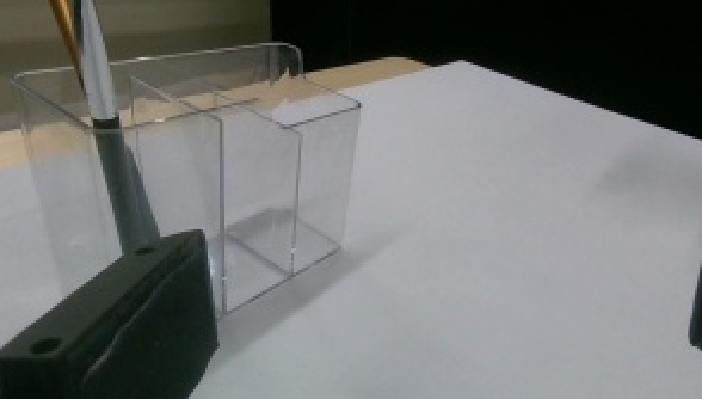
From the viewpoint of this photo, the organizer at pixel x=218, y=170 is 20 cm away.
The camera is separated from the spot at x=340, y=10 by 154 cm.
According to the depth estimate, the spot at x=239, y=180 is 21 cm from the camera.
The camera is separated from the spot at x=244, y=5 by 187 cm.
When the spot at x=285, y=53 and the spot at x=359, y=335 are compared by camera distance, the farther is the spot at x=285, y=53.
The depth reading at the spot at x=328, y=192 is 26 cm.
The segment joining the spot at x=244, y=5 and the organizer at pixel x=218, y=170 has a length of 183 cm.
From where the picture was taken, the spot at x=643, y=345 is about 25 cm away.
